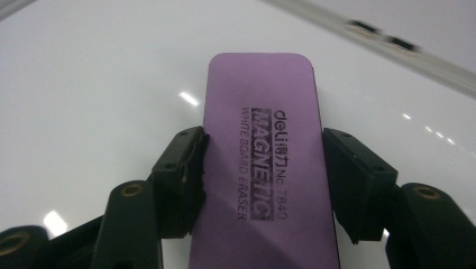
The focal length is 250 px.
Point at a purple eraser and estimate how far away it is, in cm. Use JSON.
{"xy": [263, 229], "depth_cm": 7.5}
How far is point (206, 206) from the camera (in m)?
0.079
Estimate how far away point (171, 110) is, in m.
0.139
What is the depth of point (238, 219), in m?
0.077
